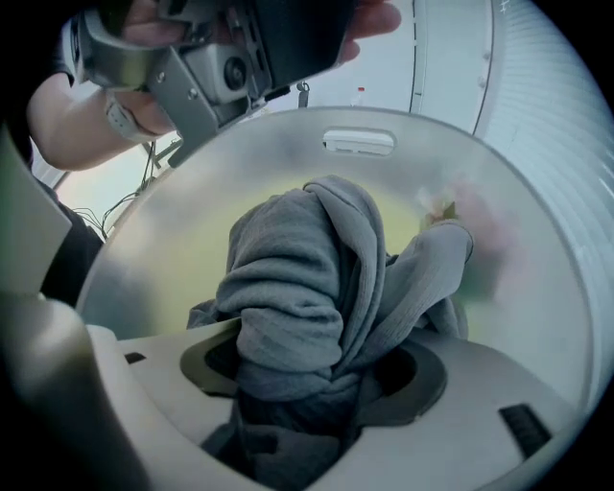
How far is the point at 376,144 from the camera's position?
0.578 metres

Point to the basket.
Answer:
[182, 230]

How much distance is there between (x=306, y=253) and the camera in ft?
0.283

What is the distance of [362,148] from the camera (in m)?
0.627
